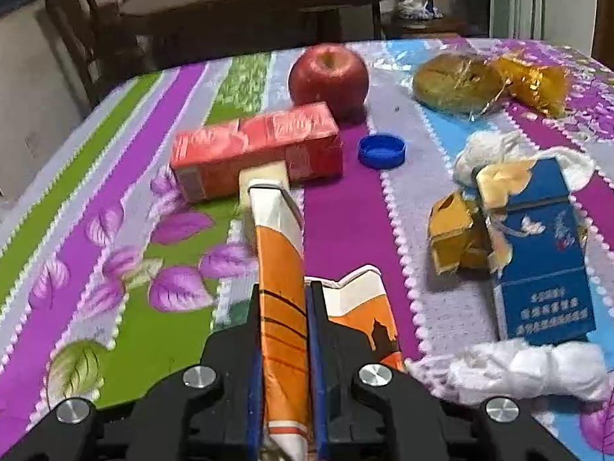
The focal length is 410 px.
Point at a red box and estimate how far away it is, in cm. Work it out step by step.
Location: (258, 153)
Endpoints: (170, 168), (338, 138)
Apparent span = √((338 − 170)² + (168 − 138)²) = 171 px
Actual span ≈ 13.1 cm
Depth = focal length × actual span / apparent span = 410 × 13.1 / 171 = 31.4 cm
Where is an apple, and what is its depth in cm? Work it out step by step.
Location: (328, 79)
Endpoints: (288, 81), (368, 88)
Apparent span = √((368 − 288)² + (88 − 81)²) = 80 px
Actual span ≈ 7.9 cm
Depth = focal length × actual span / apparent span = 410 × 7.9 / 80 = 40.5 cm
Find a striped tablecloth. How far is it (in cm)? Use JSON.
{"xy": [352, 213], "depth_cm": 29.0}
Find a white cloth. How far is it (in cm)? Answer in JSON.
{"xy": [493, 149], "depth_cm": 26.8}
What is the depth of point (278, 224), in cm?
11.8
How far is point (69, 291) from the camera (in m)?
0.26
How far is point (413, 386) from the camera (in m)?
0.07
